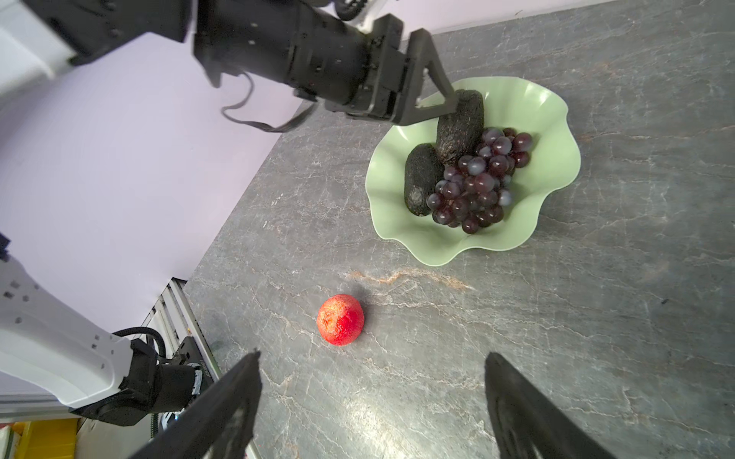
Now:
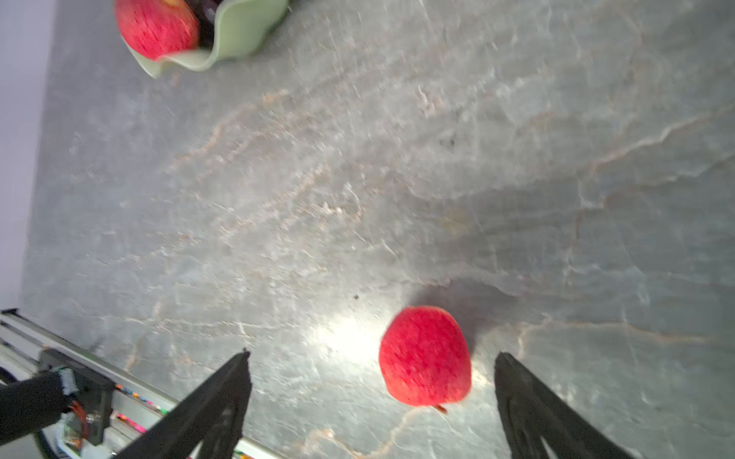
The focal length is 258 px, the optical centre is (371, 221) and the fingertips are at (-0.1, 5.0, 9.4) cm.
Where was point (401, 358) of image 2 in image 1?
out of view
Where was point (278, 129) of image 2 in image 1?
[454, 315]
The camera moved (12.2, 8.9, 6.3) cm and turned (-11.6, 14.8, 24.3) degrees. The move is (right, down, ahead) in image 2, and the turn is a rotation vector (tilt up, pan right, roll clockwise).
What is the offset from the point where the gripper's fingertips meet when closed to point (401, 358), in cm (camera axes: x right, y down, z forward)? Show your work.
Match in image 1: out of view, so can't triangulate
Depth by eye ≈ 13.3 cm
Right of the camera ≈ 1.6 cm
Down from the camera ≈ 6.6 cm
Offset = (right, down, depth) − fingertips = (1.6, 6.6, 13.3) − (-0.1, 5.0, 9.4) = (1.7, 1.6, 3.9) cm
Between the fingers? no
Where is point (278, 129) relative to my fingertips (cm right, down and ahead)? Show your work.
Match in image 1: (454, 315)
Lens distortion: small
Corrected for the turn = (454, 315) rotated by (11.6, -14.8, -24.3) degrees = (402, 232)
Disparity in x = 402 − 278 = 124 px
Pixels from centre = 402 − 371 = 31 px
Depth = (focal length × move right − pixels from centre × move ahead) ÷ disparity = (258 × 12.2 − 31 × 6.3) ÷ 124 = (3147.6 − 195.3) ÷ 124 = 2952.3 ÷ 124 = 23.8 cm
Right of the camera ≈ -8.7 cm
Down from the camera ≈ -8.0 cm
Offset = (right, down, depth) − fingertips = (-8.7, -8.0, 23.8) − (-0.1, 5.0, 9.4) = (-8.6, -13.0, 14.4) cm
Between the fingers? no
